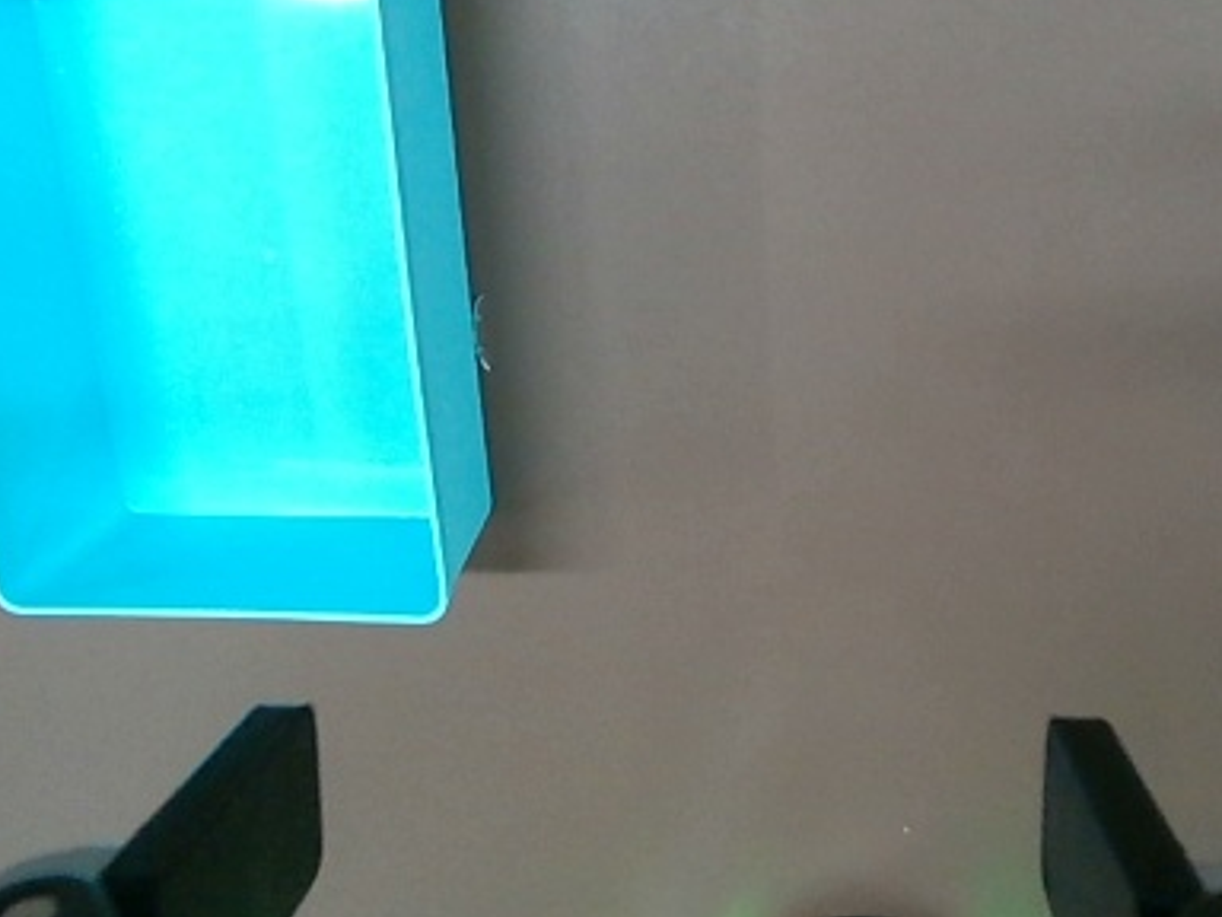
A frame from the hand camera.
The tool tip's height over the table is 0.477 m.
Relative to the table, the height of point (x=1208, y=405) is 0.000 m.
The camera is 0.618 m above the table.
